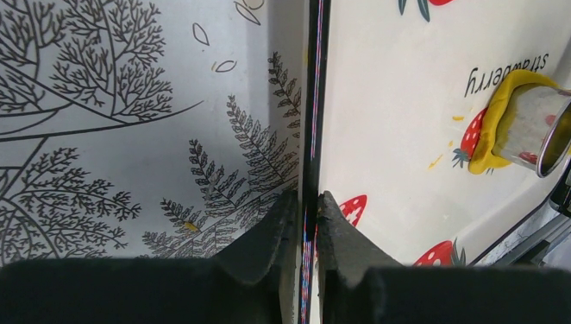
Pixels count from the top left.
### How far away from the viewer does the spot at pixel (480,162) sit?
239mm.

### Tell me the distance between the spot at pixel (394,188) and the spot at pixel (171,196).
121mm.

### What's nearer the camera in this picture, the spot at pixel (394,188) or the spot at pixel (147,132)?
The spot at pixel (147,132).

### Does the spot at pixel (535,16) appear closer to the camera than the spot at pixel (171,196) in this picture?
No.

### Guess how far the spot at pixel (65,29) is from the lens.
84mm.

